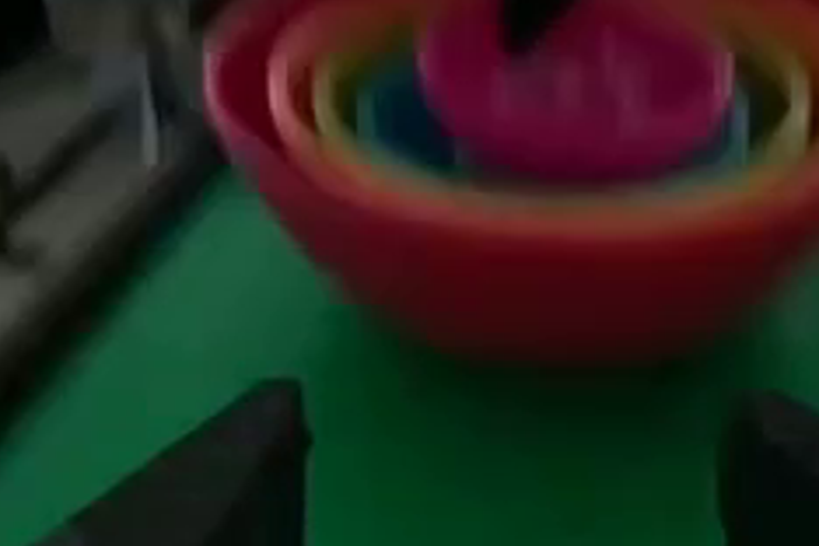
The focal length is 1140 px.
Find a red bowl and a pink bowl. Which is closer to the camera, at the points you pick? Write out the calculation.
Red bowl: at (593, 299), depth ≈ 35.5 cm
Pink bowl: at (593, 110), depth ≈ 44.2 cm
Comparison: 35.5 < 44.2
Answer: red bowl
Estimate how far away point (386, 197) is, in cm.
34.5
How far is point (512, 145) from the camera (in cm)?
41.9
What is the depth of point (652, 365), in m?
0.44
